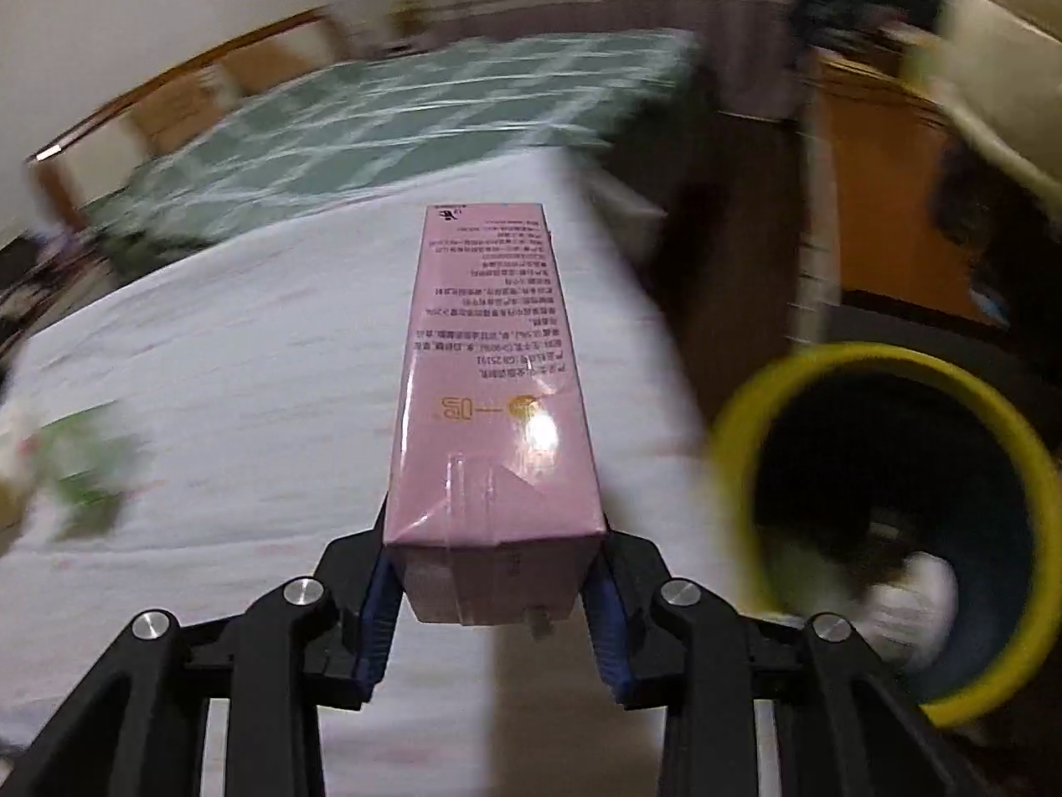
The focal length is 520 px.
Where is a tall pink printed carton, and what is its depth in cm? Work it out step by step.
Position in the image: (489, 406)
Edge pixels: (397, 416), (585, 413)
Size in the image = √((585 − 397)² + (416 − 413)²) = 188 px
Real size ≈ 3.8 cm
Distance = focal length × real size ÷ size in the image = 520 × 3.8 ÷ 188 = 10.5 cm
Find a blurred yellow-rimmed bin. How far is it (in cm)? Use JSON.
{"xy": [889, 532], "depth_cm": 27.1}
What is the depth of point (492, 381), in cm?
10.8
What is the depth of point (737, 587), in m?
0.160
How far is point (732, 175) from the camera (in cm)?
193.8
